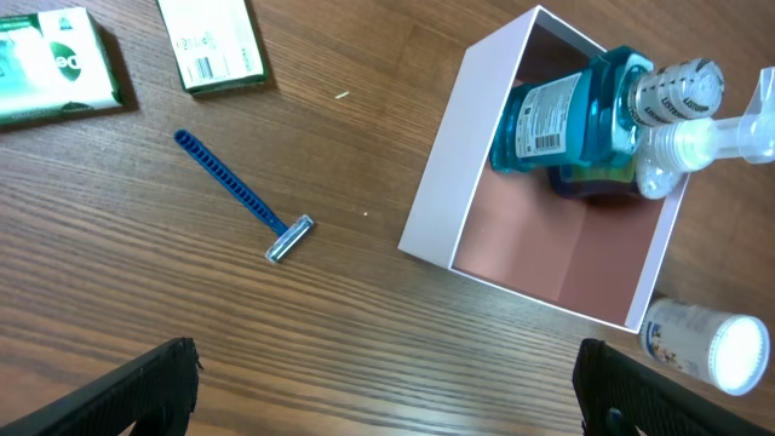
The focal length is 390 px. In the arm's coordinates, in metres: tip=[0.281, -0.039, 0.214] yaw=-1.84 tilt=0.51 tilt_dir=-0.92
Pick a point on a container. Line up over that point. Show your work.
Container: at (464, 170)
Where the gripper would land: (294, 247)
Error right in the image: about 0.112 m
Error up in the image: about 0.059 m
Image right, in the arm's axes = (cos(yaw), sin(yaw)) = (cos(-1.84), sin(-1.84)) = (-0.266, -0.964)
Image up, in the arm's axes = (-sin(yaw), cos(yaw)) = (0.964, -0.266)
Move = error right * image right + error up * image up = 0.112 * (-0.266, -0.964) + 0.059 * (0.964, -0.266) = (0.027, -0.124) m
Goal = tip + move = (0.281, -0.039) + (0.027, -0.124) = (0.308, -0.163) m
Length of the move = sqrt(0.027^2 + (-0.124)^2) = 0.127 m
Already lined up (within 0.02 m)? 0.127 >= 0.02, so no
